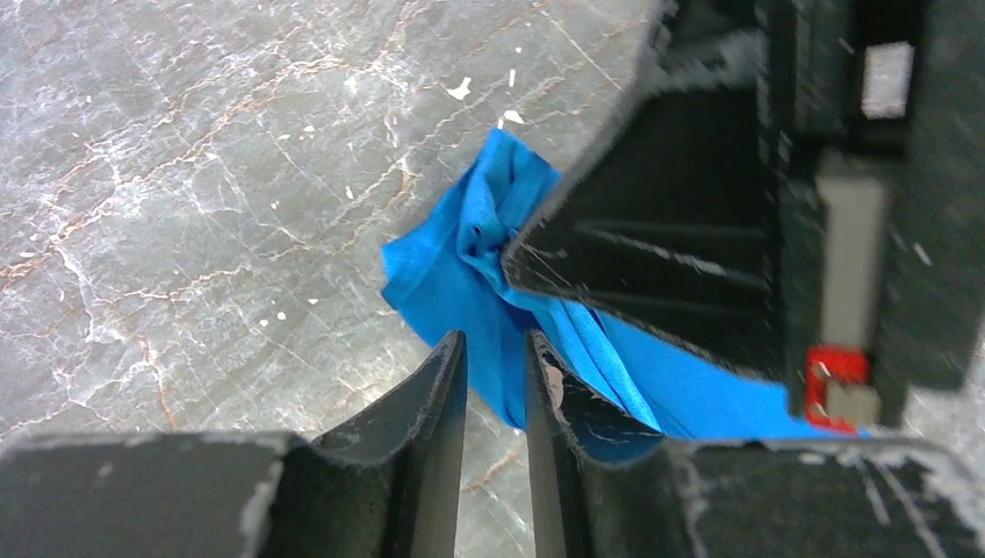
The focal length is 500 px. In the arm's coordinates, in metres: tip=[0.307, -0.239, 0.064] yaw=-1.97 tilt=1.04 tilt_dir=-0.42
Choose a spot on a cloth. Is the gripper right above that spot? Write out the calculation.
Cloth: at (450, 293)
Going straight down, the gripper lands at: (491, 347)
Gap right in the image ≈ -0.016 m
Gap up in the image ≈ 0.019 m
Image right, in the arm's axes = (cos(yaw), sin(yaw)) = (cos(-1.97), sin(-1.97)) = (-0.389, -0.921)
Image up, in the arm's axes = (-sin(yaw), cos(yaw)) = (0.921, -0.389)
Move = gap right × image right + gap up × image up = -0.016 × (-0.389, -0.921) + 0.019 × (0.921, -0.389) = (0.024, 0.007) m
Goal = tip + move = (0.307, -0.239) + (0.024, 0.007) = (0.331, -0.232) m
Distance to move = √(0.024² + 0.007²) = 0.025 m
Lined up (within 0.02 m)? 0.025 ≥ 0.02, so no
